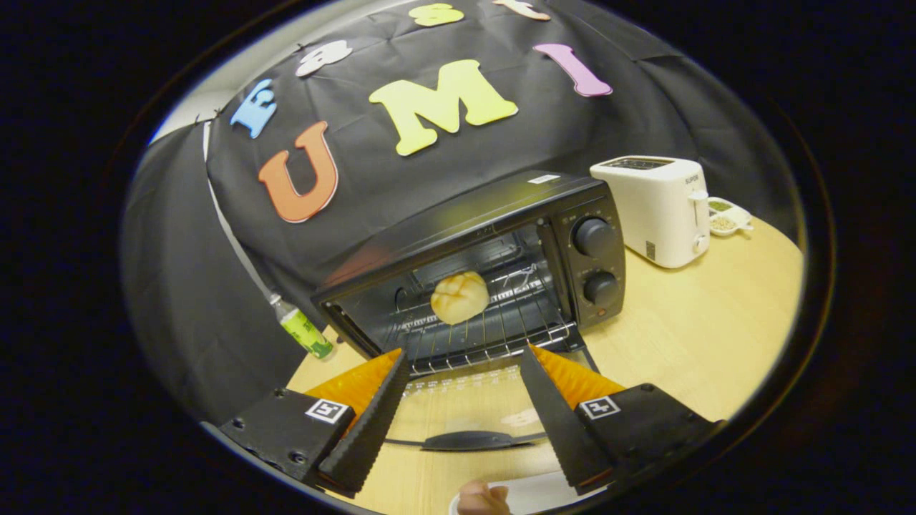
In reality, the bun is 2.7 inches wide.
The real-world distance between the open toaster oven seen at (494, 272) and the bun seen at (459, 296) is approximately 6.7 inches.
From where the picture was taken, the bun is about 10.0 inches away.
